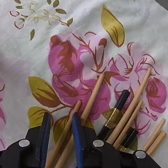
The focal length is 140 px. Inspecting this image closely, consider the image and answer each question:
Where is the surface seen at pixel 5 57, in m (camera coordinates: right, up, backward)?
(-0.083, 0.029, -0.131)

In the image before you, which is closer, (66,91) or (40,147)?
(40,147)

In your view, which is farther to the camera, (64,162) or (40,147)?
(64,162)

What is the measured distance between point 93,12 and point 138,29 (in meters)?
0.06

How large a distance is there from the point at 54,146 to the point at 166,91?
5.52 inches

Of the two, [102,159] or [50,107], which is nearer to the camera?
[102,159]

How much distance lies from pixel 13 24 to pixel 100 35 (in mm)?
100

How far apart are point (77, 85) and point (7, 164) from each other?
0.316ft

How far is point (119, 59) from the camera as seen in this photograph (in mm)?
143

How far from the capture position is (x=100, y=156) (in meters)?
0.07

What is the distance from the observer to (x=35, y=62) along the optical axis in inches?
5.27

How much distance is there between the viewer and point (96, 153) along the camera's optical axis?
0.07 meters

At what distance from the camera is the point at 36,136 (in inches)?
3.30

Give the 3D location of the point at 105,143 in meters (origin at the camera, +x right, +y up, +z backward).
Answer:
(0.015, -0.036, -0.080)

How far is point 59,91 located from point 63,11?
0.298ft

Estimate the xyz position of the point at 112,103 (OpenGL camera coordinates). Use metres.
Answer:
(0.029, -0.020, -0.138)

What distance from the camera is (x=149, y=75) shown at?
14.3cm

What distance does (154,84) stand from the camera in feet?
0.47

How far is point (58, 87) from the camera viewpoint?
13.3 centimetres

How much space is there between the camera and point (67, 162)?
0.414 feet

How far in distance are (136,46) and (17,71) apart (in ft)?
0.43
